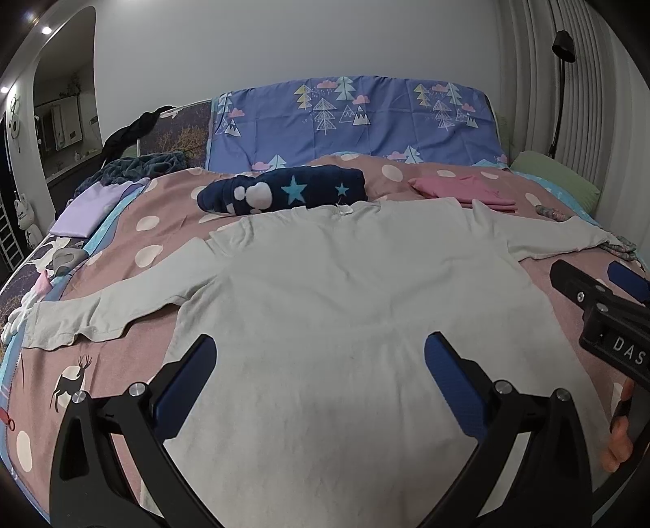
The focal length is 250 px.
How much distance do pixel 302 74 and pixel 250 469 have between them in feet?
4.642

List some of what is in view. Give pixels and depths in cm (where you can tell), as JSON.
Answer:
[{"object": "folded navy star garment", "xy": [284, 191], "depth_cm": 49.7}, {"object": "lilac cloth", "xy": [89, 207]}, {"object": "pale grey-green long-sleeved shirt", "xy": [345, 309], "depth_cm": 26.4}]

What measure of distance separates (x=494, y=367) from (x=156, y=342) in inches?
14.37

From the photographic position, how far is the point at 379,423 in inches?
6.42

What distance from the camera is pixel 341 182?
1.566 feet

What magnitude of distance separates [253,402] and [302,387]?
0.146 ft

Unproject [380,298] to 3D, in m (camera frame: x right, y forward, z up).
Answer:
(0.064, 0.272, -0.037)

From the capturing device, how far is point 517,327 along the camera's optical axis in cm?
21.2

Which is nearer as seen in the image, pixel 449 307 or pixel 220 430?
pixel 220 430

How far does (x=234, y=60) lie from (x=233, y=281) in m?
1.320

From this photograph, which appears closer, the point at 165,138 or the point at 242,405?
the point at 242,405

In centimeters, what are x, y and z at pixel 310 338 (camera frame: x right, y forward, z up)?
(-1.1, 23.5, -7.1)

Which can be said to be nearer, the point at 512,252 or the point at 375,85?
the point at 512,252

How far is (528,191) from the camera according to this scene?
63.7cm

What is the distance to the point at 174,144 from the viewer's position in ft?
3.288

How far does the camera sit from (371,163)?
73.6cm

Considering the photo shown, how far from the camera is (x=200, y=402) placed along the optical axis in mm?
179

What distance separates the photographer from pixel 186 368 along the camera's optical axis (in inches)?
3.21
